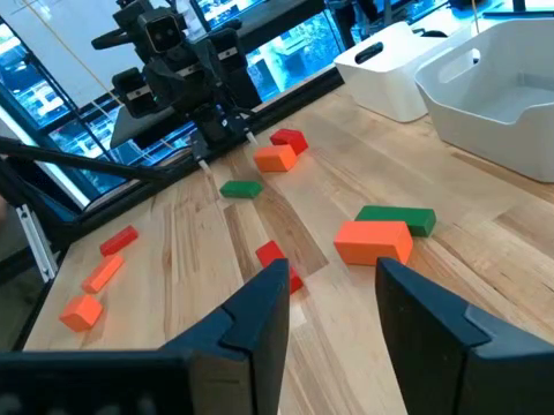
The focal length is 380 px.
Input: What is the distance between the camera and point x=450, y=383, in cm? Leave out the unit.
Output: 6
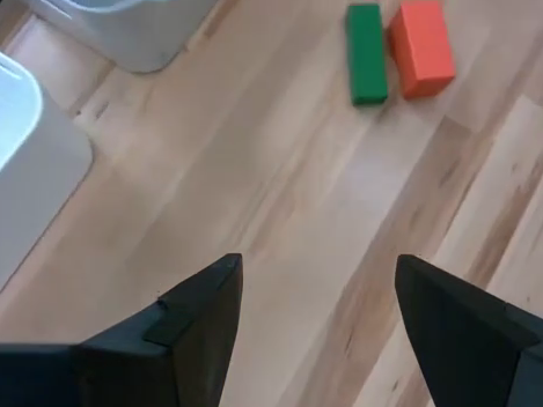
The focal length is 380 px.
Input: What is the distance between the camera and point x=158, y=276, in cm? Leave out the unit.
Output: 25
